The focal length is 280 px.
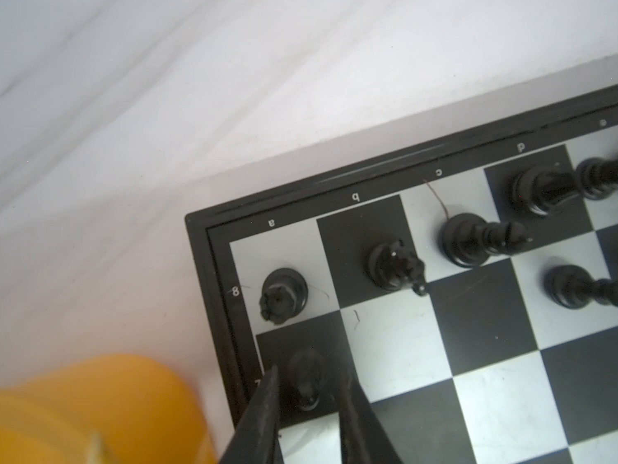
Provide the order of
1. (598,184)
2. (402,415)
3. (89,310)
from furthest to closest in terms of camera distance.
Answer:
(89,310), (402,415), (598,184)

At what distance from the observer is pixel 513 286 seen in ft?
0.362

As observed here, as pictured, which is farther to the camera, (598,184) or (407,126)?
(407,126)

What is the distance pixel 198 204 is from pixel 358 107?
90 millimetres

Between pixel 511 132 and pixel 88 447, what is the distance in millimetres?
166

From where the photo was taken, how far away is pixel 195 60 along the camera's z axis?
5.42 inches

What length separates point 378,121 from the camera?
0.135 metres

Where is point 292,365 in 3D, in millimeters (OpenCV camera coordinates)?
(-6, 49, 109)

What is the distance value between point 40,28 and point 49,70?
2.1 cm

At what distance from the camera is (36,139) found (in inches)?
5.37

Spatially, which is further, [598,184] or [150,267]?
[150,267]

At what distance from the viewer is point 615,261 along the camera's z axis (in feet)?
0.362

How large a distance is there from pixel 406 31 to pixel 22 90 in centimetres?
19.4

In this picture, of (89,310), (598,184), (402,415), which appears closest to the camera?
(598,184)

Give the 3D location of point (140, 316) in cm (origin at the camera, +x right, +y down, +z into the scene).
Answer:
(-7.9, 3.7, 13.1)

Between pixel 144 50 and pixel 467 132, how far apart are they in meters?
0.156

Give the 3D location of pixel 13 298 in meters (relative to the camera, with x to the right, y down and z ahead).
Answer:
(-0.141, 0.029, 0.132)

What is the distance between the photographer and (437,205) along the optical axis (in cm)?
11.2

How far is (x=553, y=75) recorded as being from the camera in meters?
0.135

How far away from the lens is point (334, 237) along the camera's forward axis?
0.368 feet

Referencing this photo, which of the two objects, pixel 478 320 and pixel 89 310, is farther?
pixel 89 310

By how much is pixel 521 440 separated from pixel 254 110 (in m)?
0.173

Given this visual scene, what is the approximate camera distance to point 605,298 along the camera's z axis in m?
0.093
